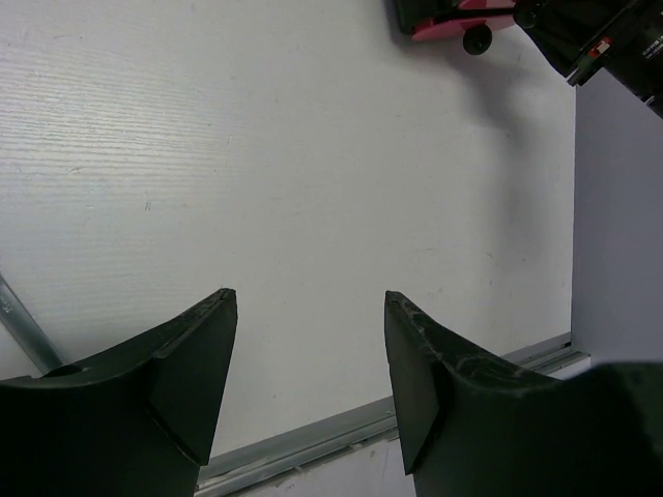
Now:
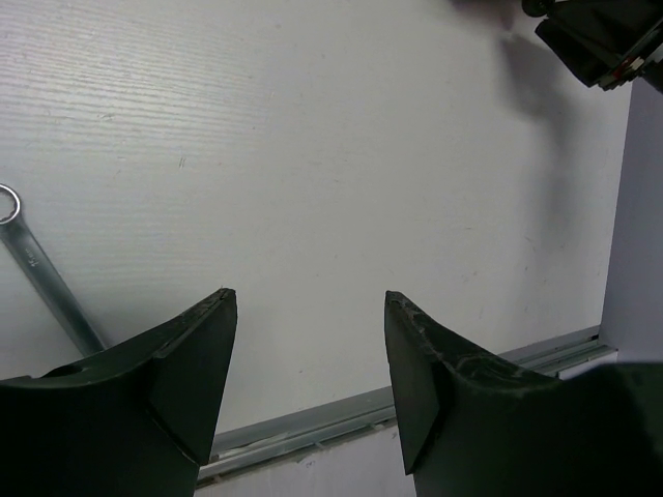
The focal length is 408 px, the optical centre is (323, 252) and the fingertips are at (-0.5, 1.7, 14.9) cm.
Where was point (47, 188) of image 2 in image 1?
[20, 239]
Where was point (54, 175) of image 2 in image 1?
[26, 226]
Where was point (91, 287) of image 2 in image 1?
[64, 328]
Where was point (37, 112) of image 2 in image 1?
[9, 170]
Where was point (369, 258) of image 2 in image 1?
[336, 284]
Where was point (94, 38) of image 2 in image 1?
[61, 101]
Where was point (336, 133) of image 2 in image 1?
[294, 169]
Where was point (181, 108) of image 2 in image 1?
[145, 157]
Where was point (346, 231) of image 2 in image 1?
[311, 260]
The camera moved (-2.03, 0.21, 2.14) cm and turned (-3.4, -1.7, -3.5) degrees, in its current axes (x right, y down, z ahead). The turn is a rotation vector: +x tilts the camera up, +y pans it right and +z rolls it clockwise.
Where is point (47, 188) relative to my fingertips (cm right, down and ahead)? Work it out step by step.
Match in image 1: (20, 239)
Lens distortion: small
With the camera's turn undone = (20, 239) rotated by (3.4, 1.7, 3.5) degrees = (39, 197)
Parallax in y = 197 - 188 = 9 px, too small to triangulate
Depth ≈ 23.2 cm
Right of the camera ≈ -15.9 cm
Down from the camera ≈ -3.7 cm
From the fingertips = (right, down, depth) - fingertips = (-15.9, -3.7, 23.2) - (-0.5, 1.7, 14.9) = (-15.4, -5.4, 8.3) cm
Would the fingertips close on that exact spot? no
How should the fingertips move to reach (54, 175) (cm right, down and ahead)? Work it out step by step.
Match in image 1: (26, 226)
Lens distortion: small
With the camera's turn undone = (26, 226) rotated by (3.4, 1.7, 3.5) degrees = (45, 185)
Parallax in y = 185 - 175 = 10 px
Pixels from centre = 185 - 252 = -67 px
Depth = (focal length · move down - pixels from centre · move ahead) / parallax = (408 · 0.21 - (-67) · 2.14) / 10 = (85.68 - (-143.38)) / 10 = 229.06 / 10 = 22.9 cm
Right of the camera ≈ -15.3 cm
Down from the camera ≈ -4.4 cm
From the fingertips = (right, down, depth) - fingertips = (-15.3, -4.4, 22.9) - (-0.5, 1.7, 14.9) = (-14.8, -6.1, 8.0) cm
Would the fingertips close on that exact spot? no
